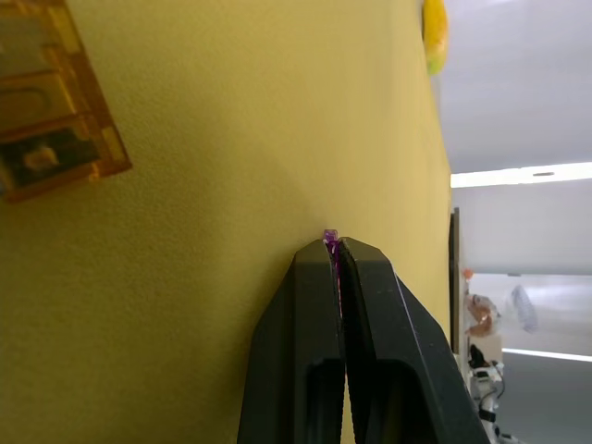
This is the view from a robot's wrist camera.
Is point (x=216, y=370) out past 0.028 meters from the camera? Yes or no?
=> yes
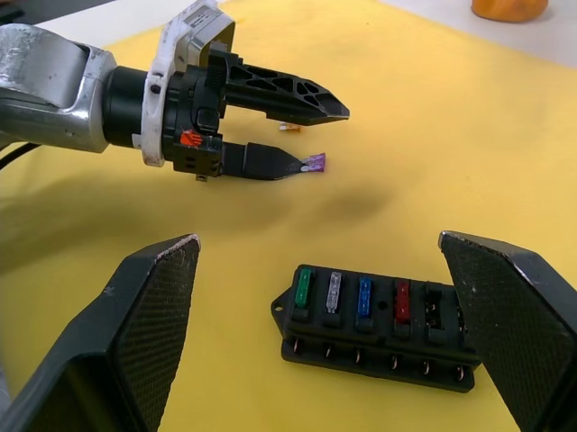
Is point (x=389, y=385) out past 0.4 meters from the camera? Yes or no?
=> no
